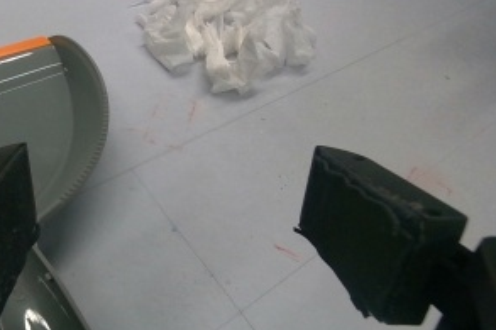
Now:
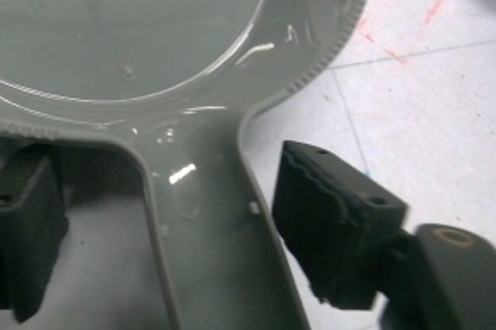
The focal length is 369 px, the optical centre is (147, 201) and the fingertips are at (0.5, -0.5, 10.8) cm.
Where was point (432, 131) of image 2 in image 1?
[214, 185]
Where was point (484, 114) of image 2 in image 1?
[248, 163]
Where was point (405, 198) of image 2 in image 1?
[208, 236]
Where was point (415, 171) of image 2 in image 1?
[210, 216]
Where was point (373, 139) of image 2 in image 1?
[173, 204]
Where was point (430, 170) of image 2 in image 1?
[221, 211]
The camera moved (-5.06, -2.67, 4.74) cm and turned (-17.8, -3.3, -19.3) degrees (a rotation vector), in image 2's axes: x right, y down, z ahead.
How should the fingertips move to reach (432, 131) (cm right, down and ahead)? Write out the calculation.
In image 1: (214, 185)
Lens distortion: small
With the camera's turn undone = (214, 185) rotated by (17.8, 3.3, 19.3) degrees = (262, 95)
Disparity in x = 262 − 432 = -170 px
Pixels from centre = 262 − 147 = 115 px
Depth = (focal length × move right − pixels from centre × move ahead) / disparity = (369 × (-5.06) − 115 × 4.74) / (-170) = (-1867.14 − 545.1) / (-170) = -2412.24 / (-170) = 14.2 cm
Right of the camera ≈ 11.1 cm
Down from the camera ≈ -2.8 cm
From the fingertips = (right, down, depth) − fingertips = (11.1, -2.8, 14.2) − (0.5, -0.5, 10.8) = (10.6, -2.3, 3.4) cm
Is that point where the fingertips would close? no
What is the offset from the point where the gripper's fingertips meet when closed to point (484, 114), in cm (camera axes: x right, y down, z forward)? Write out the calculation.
In image 1: (248, 163)
Lens distortion: small
With the camera's turn undone = (248, 163) rotated by (17.8, 3.3, 19.3) degrees = (307, 84)
Disparity in x = 307 − 484 = -177 px
Pixels from centre = 307 − 147 = 160 px
Depth = (focal length × move right − pixels from centre × move ahead) / disparity = (369 × (-5.06) − 160 × 4.74) / (-177) = (-1867.14 − 758.4) / (-177) = -2625.54 / (-177) = 14.8 cm
Right of the camera ≈ 13.7 cm
Down from the camera ≈ -3.6 cm
From the fingertips = (right, down, depth) − fingertips = (13.7, -3.6, 14.8) − (0.5, -0.5, 10.8) = (13.2, -3.1, 4.0) cm
Is that point where the fingertips would close? no
